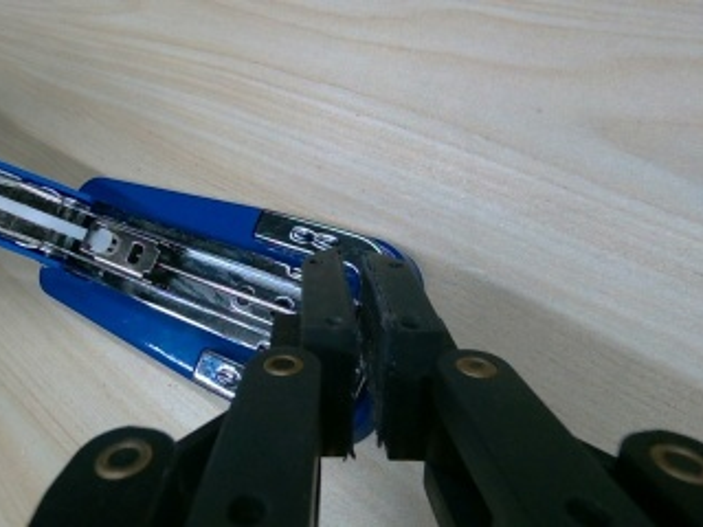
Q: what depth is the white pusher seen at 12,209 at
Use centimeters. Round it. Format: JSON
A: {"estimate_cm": 15}
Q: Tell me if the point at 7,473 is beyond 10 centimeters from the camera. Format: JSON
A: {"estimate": true}
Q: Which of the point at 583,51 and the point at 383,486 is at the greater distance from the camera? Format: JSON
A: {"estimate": "point at 583,51"}
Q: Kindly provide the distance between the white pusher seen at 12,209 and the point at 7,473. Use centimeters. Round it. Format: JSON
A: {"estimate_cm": 9}
